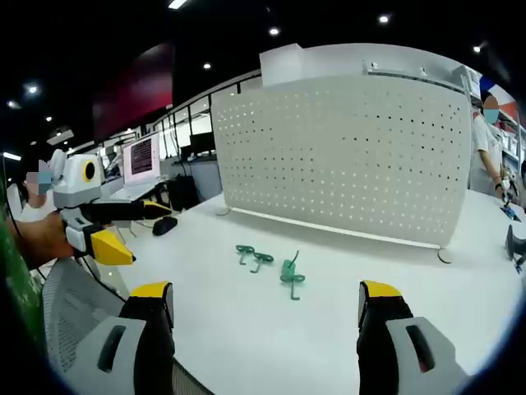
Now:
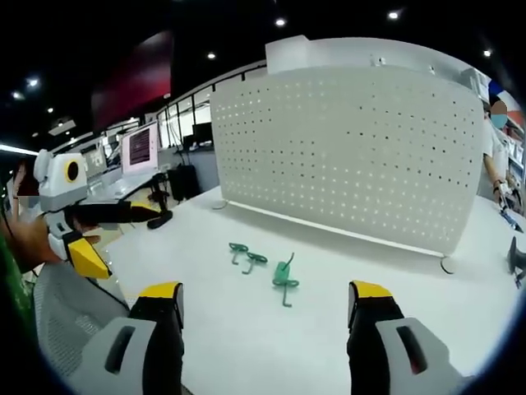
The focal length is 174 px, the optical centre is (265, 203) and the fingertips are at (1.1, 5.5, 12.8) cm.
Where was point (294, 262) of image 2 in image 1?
[298, 259]
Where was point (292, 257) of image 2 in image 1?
[297, 254]
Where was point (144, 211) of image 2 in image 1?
[157, 209]
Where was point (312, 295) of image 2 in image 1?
[319, 290]
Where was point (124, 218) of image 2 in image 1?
[137, 216]
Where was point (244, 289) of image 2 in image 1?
[252, 287]
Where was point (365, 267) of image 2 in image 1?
[367, 262]
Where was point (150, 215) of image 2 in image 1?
[163, 212]
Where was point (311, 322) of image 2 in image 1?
[319, 315]
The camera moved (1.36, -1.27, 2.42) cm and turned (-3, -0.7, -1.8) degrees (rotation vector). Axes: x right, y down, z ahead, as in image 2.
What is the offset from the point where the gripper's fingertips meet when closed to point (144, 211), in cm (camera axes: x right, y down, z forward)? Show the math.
Same point in image 1: (157, 209)
Lens distortion: too large to triangulate
Depth by eye: about 19.9 cm
Right of the camera: about -16.9 cm
Down from the camera: about 1.0 cm
From the fingertips = (right, down, depth) - fingertips = (-16.9, 1.0, 19.9) - (1.1, 5.5, 12.8) = (-18.0, -4.5, 7.1) cm
Between the fingers? no
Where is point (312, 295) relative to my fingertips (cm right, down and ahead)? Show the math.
Same point in image 1: (319, 290)
Lens distortion: too large to triangulate
Depth by eye: about 24.6 cm
Right of the camera: about 7.6 cm
Down from the camera: about 14.9 cm
From the fingertips = (right, down, depth) - fingertips = (7.6, 14.9, 24.6) - (1.1, 5.5, 12.8) = (6.5, 9.4, 11.8) cm
Between the fingers? no
